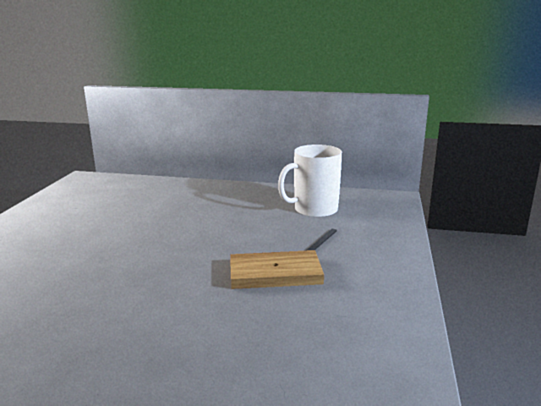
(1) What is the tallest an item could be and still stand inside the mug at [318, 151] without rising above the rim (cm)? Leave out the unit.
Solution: 11.5
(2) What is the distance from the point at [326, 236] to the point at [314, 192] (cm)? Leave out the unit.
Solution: 10.6
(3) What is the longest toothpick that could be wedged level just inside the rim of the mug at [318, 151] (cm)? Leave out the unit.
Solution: 8.8
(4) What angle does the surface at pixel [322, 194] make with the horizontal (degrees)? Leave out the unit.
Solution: 88
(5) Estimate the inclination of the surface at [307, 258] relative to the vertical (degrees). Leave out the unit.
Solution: 90
